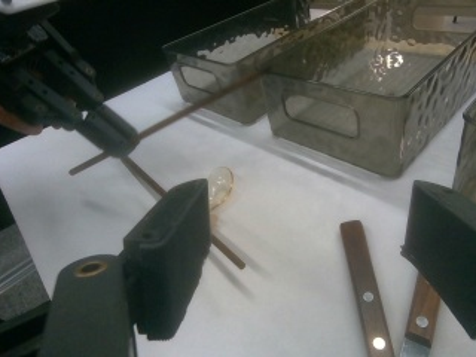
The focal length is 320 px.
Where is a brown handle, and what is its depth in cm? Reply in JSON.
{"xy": [353, 234], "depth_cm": 22.5}
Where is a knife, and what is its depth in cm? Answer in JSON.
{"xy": [424, 304], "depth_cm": 17.9}
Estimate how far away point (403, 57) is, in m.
0.447
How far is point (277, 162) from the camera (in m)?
0.319
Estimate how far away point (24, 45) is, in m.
0.229
